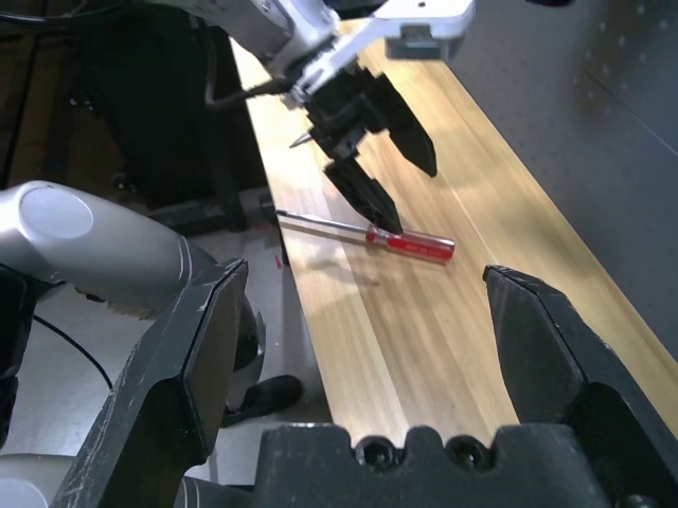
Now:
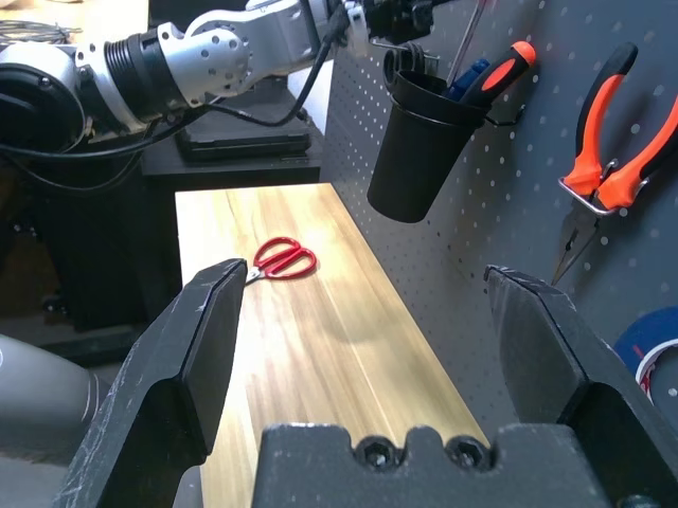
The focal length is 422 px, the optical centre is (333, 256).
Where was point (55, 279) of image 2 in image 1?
[120, 159]
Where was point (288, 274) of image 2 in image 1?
hidden
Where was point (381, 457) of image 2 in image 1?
on the gripper
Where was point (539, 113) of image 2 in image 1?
out of view
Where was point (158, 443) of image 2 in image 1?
on the gripper
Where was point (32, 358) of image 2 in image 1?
[120, 217]
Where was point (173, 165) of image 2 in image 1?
hidden
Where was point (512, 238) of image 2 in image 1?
out of view
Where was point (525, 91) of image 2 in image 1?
out of view
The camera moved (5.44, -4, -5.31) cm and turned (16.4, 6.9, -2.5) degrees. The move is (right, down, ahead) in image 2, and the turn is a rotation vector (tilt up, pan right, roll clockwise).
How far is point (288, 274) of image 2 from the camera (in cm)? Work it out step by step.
In image 1: hidden, so can't triangulate
Estimated depth ≈ 61.1 cm
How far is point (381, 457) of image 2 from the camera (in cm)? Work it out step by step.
In image 1: it moves with the camera, so can't triangulate
Estimated depth ≈ 6.1 cm
